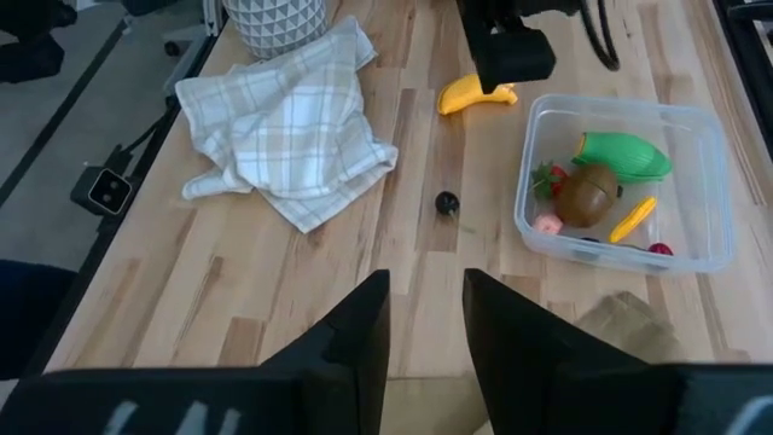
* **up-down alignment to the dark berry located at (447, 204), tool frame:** 8cm down
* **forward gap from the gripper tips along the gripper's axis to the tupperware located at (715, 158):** 26cm
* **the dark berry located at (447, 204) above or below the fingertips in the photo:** above
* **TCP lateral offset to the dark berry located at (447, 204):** 4cm to the right
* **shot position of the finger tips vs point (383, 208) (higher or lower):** lower
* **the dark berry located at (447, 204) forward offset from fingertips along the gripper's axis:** 30cm
